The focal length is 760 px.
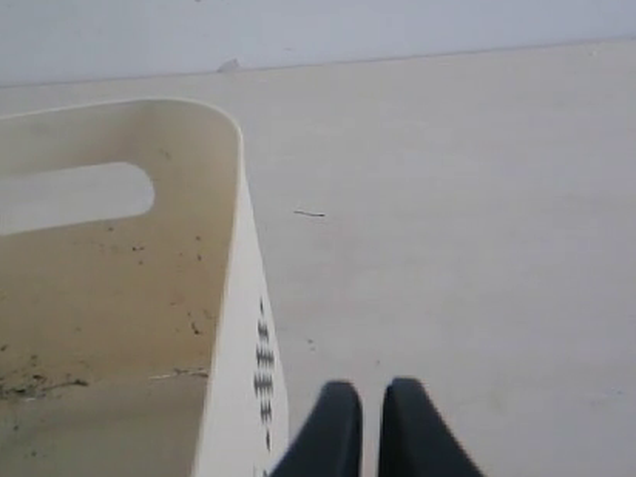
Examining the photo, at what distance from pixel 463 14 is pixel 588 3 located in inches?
3.96

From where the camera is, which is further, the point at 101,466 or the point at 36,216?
the point at 36,216

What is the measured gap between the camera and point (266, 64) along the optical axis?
0.685 metres

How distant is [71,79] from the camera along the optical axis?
728 mm

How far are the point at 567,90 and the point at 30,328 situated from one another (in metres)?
0.405

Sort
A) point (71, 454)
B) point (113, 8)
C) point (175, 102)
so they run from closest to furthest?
point (175, 102)
point (71, 454)
point (113, 8)

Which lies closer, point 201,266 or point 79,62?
point 201,266

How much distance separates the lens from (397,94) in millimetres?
596

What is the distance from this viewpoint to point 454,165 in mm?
497

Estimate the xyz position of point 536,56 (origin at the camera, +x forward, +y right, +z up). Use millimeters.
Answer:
(613, 179, 150)

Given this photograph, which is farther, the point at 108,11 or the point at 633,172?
the point at 108,11

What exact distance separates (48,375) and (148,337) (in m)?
0.052

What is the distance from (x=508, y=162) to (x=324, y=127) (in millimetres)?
149

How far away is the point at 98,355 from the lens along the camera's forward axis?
0.356 m

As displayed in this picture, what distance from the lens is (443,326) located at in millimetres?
375

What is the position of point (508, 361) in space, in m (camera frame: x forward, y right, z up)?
(0.349, 0.089, -0.057)

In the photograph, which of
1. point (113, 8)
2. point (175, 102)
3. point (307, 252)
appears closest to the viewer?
point (175, 102)

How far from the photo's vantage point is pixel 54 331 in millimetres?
349

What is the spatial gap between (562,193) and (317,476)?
397mm

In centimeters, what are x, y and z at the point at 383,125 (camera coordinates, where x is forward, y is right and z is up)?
(55.9, 4.9, 8.3)

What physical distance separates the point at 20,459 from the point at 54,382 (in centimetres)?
3.6

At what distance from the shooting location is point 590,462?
298mm

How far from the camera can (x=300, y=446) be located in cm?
9.5
